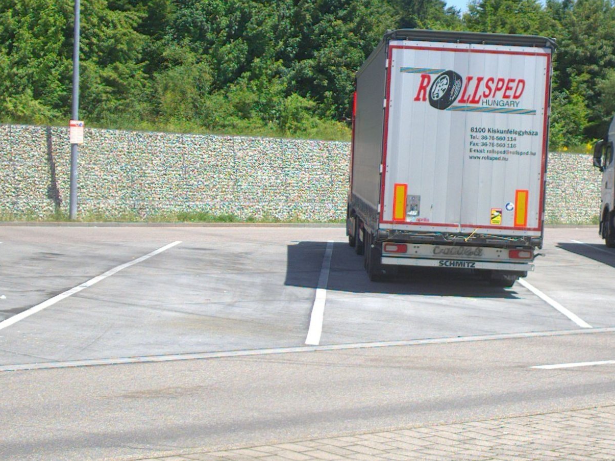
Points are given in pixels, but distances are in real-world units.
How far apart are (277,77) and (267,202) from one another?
5.68 metres

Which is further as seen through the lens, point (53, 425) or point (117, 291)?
point (117, 291)

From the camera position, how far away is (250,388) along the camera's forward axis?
14.3 metres

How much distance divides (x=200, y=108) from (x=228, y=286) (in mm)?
27036

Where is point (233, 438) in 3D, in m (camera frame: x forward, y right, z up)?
(11.02, -0.46, -1.30)

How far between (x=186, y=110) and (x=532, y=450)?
44.5 metres

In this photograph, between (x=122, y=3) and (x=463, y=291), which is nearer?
(x=463, y=291)

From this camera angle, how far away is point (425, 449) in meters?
9.87

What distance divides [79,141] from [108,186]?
155 cm

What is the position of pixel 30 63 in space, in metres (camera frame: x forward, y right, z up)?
(51.64, -8.14, 4.87)

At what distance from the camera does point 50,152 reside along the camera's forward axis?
159 feet

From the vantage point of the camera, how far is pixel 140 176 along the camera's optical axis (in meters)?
50.4

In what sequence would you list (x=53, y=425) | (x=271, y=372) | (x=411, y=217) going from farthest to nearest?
(x=411, y=217) > (x=271, y=372) > (x=53, y=425)

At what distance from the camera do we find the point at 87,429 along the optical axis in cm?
1144

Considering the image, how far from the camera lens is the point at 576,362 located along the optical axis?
56.4 feet

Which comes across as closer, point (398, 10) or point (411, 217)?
point (411, 217)

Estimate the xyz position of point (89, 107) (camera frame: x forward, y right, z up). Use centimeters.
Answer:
(5226, -649, 363)

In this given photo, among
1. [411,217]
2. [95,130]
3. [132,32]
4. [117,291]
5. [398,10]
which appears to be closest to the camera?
[117,291]

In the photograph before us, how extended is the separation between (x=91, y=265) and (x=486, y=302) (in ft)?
25.0

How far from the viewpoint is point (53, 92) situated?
171ft

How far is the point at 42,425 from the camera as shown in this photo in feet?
38.3

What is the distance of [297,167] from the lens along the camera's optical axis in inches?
2153

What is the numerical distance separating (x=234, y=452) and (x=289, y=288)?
17.3 metres
